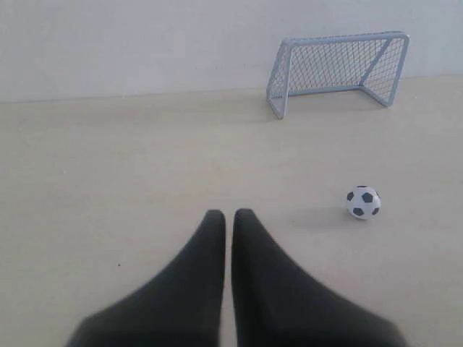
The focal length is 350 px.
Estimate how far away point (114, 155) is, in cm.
49.4
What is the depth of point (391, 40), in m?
0.580
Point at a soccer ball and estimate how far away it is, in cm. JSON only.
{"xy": [362, 202], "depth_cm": 37.1}
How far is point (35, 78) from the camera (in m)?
0.618
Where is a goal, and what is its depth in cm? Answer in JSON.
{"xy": [338, 68], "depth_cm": 65.4}
